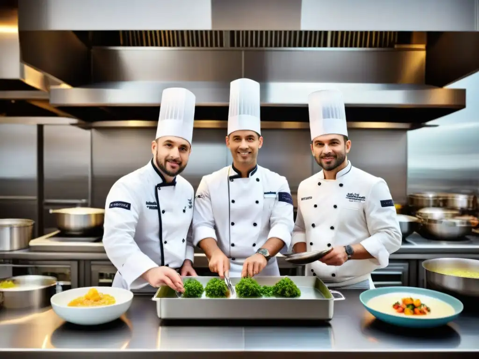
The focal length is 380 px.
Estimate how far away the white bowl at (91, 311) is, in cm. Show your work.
Opposite edges: (51, 305), (132, 301)
Physical size ≈ 29.9 cm
Apparent size = √((132 − 51)² + (305 − 301)²) = 81 px
Depth = focal length × physical size / apparent size = 380 × 29.9 / 81 = 140.3 cm
